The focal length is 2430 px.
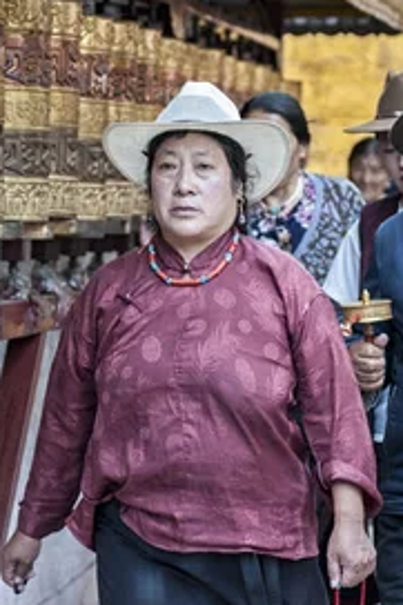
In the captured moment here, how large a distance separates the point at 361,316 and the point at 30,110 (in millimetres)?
1088

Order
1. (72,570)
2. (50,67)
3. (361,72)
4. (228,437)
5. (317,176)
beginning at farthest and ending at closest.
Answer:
(361,72) → (72,570) → (317,176) → (50,67) → (228,437)

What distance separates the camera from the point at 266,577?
4935mm

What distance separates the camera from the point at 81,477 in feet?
16.7

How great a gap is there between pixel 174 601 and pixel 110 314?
1.98 ft

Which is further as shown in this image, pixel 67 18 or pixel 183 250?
pixel 67 18

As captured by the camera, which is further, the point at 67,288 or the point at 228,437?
the point at 67,288

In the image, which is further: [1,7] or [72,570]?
[72,570]

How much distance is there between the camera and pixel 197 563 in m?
4.88

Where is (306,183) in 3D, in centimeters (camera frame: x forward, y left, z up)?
(746, -32, 36)

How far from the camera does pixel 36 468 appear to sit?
5.11 metres

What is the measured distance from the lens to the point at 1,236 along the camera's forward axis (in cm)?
588

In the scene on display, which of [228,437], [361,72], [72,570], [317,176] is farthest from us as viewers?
[361,72]

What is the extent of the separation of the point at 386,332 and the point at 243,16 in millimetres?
5652

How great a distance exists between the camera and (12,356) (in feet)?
22.0

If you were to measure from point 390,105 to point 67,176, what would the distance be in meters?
1.77

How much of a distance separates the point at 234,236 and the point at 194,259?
108mm

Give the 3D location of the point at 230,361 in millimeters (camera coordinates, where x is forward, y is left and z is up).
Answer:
(4826, -57, -117)

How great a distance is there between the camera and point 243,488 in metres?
4.86

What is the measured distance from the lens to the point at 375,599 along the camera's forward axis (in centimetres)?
683

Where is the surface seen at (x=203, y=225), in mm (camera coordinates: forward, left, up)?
(4902, -5, 154)

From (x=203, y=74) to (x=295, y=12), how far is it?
3.65 meters

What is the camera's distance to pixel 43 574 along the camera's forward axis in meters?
8.52
